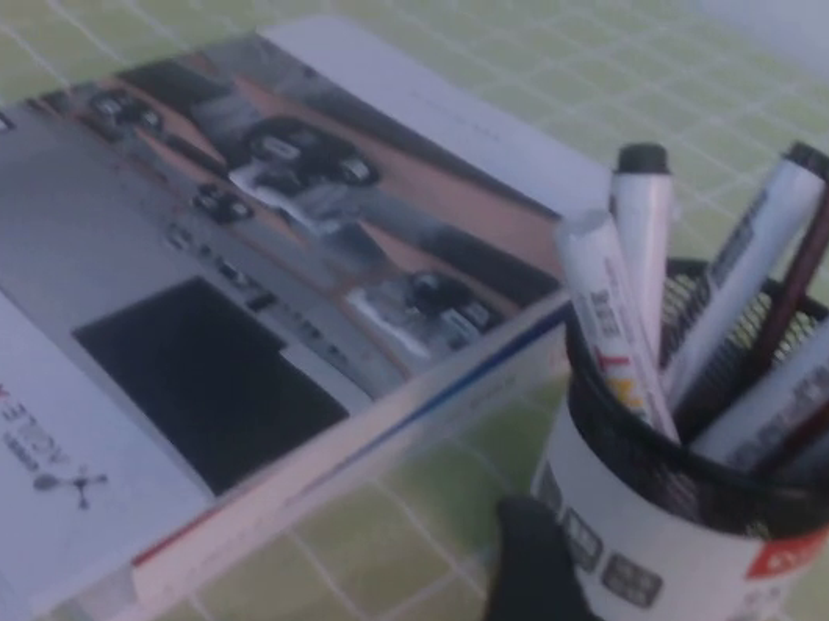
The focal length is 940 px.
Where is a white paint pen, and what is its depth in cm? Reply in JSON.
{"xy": [585, 238], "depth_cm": 22.3}
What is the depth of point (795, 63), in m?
0.636
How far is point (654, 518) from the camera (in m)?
0.246
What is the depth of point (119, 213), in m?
0.336
